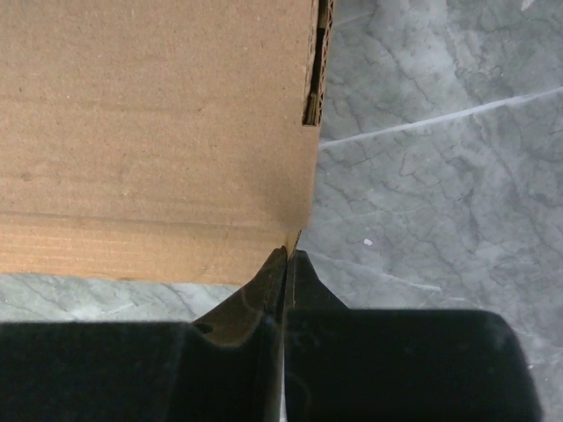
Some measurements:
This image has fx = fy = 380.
**How far is point (519,160) from where the picture was taken? [millimetres]**
~152 millimeters

**How far is point (489,271) from where the picture was taken? [millimetres]**
~176 millimeters

**How far is point (42,235) from where the picture was taken? [millimetres]**
~137 millimeters

**How far is point (102,264) from where the picture was taken? [millimetres]**
~148 millimeters

**How far is point (341,44) from where the picture was taken? [millimetres]**
~133 millimeters

